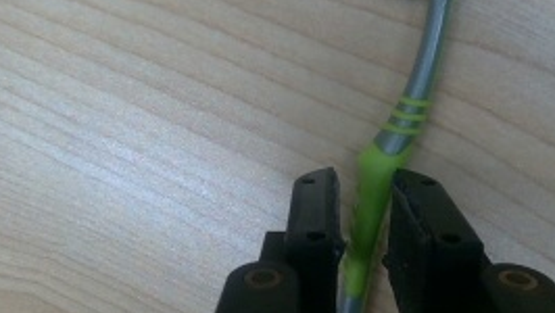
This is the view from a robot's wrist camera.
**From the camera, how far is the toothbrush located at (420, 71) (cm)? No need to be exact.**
11 cm.

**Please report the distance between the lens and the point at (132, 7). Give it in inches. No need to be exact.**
5 in.

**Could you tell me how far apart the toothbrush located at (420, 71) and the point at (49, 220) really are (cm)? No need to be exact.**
11 cm.

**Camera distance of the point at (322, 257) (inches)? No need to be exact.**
3 in.

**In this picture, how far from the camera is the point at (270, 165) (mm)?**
122 mm.

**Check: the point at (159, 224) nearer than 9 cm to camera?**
No.

